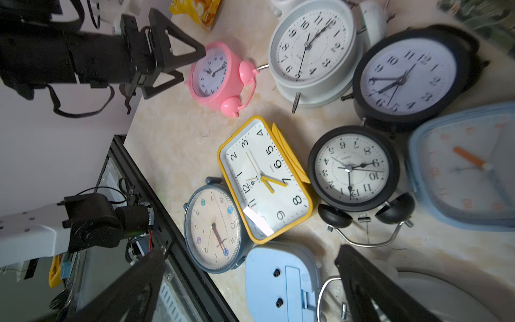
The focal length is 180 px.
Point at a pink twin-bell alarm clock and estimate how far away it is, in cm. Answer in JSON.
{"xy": [220, 74], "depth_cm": 31.6}
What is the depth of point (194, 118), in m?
0.389
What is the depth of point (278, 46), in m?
0.247
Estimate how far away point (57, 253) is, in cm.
28.6
